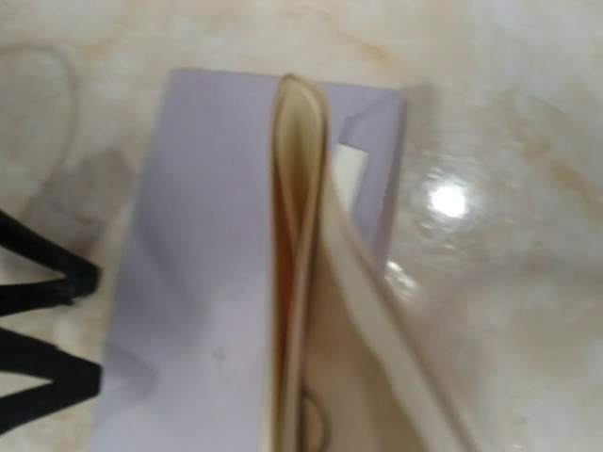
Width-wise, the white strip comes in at 1.2 cm.
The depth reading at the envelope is 20.6 cm.
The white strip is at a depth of 19.6 cm.
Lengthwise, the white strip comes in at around 2.1 cm.
